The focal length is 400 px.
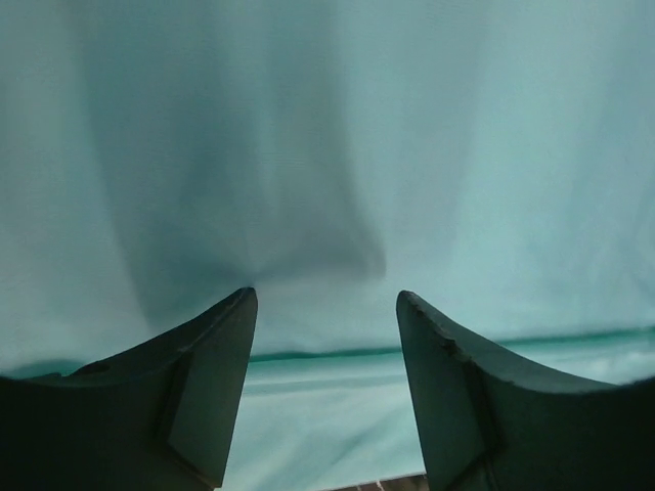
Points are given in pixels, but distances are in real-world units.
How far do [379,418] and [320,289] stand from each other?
0.317 feet

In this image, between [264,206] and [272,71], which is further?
[264,206]

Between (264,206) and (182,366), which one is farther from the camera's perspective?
(264,206)

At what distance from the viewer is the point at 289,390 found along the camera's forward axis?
0.183 metres

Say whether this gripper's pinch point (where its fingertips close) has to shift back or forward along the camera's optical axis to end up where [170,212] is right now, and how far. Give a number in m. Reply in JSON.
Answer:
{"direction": "back", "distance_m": 0.023}

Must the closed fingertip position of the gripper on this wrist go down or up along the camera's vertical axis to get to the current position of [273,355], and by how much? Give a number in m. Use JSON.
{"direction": "down", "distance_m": 0.026}

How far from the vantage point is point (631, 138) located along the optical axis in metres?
0.165

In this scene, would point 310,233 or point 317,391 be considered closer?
point 310,233

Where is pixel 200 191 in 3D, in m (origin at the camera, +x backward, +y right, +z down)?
(-0.126, -0.041, -0.018)

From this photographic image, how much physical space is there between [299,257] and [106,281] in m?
0.066

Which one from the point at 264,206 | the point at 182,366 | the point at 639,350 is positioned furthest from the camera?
the point at 639,350

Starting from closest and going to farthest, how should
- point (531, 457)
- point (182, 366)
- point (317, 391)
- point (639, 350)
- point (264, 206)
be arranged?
point (531, 457), point (182, 366), point (264, 206), point (317, 391), point (639, 350)

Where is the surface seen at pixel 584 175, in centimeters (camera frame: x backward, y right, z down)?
(-16.7, 10.8, -3.1)

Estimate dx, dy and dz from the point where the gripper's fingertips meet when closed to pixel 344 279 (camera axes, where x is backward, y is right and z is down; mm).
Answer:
(-11, 8, -7)

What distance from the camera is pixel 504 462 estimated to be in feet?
0.212

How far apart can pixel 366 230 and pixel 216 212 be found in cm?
5.5

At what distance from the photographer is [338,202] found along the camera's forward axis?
14.1cm

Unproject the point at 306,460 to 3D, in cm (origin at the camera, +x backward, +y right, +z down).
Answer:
(-21.5, -1.2, 11.5)

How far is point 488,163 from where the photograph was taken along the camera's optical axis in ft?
0.495

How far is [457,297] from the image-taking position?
0.603 feet

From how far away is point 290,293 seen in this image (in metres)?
0.156

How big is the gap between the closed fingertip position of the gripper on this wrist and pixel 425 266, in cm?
4.8

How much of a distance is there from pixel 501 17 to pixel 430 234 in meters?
0.077

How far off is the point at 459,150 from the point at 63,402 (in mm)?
136

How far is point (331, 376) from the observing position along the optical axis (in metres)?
0.187

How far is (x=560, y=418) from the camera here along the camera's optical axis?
0.048 meters

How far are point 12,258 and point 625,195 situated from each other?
24.1 centimetres
